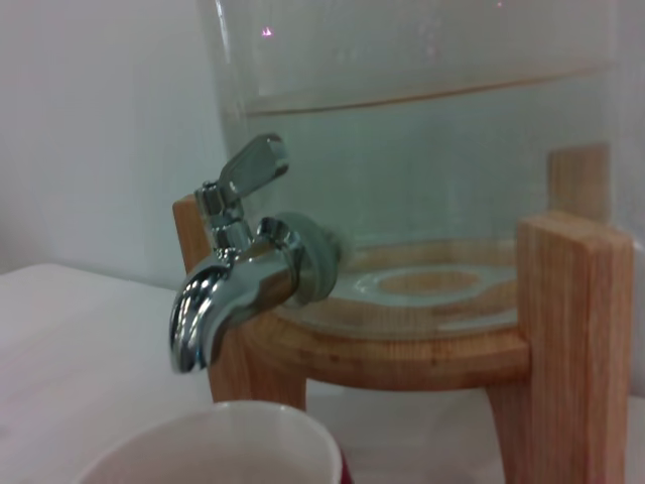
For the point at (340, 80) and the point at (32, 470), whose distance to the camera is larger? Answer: The point at (32, 470)
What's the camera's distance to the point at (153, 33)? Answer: About 48cm
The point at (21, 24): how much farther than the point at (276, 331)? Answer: About 36cm
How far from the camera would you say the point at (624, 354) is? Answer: About 17cm
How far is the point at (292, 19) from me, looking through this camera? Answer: About 19cm
